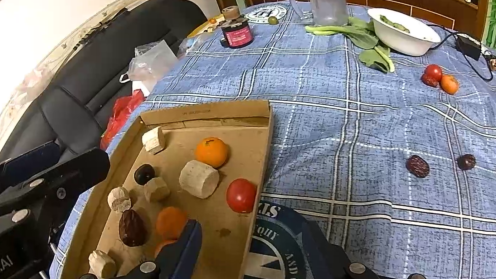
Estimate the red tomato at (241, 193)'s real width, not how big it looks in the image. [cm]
around 2.7 cm
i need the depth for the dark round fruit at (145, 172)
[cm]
around 24.4 cm
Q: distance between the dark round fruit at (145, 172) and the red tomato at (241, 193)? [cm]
around 13.0 cm
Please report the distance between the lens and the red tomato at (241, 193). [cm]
around 19.3 cm
